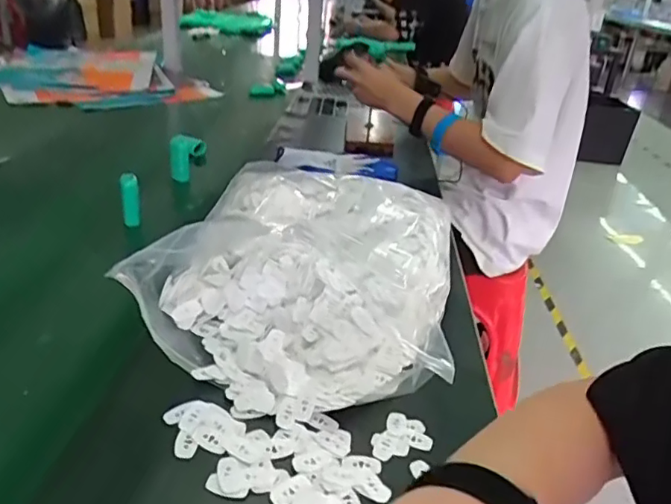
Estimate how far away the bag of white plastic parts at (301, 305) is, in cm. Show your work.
Endpoints: (107, 276), (451, 276)
Actual size ≈ 38.9 cm
Size in the image = 451 - 107 = 344 px
Focal length ≈ 580 px
Depth = focal length × actual size / size in the image = 580 × 38.9 / 344 = 65.6 cm
